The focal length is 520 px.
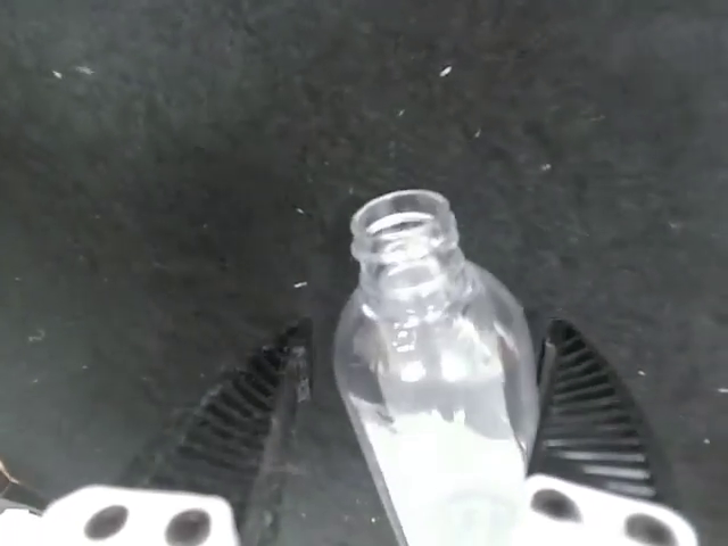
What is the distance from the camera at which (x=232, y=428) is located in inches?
3.75

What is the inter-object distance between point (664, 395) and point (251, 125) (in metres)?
0.12

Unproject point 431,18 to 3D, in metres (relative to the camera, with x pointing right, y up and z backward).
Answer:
(0.013, 0.046, -0.094)

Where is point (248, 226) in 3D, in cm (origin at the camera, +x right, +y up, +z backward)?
(-2.6, 1.0, -12.1)

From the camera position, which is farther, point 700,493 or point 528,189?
point 700,493

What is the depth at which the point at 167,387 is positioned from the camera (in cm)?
15.3

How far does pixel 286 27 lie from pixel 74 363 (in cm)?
11.4

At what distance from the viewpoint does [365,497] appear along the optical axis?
0.17m

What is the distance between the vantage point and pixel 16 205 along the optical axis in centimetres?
12.4

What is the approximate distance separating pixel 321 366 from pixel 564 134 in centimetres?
8.5

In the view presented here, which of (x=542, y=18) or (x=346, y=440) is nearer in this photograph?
(x=542, y=18)

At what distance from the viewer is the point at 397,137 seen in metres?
0.11

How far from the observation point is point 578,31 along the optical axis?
94mm

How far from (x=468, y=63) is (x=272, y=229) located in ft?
0.18

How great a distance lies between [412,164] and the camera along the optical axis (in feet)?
0.36

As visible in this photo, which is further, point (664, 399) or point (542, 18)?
point (664, 399)

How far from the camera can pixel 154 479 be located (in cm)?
8.3

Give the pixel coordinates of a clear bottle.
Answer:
(437,341)
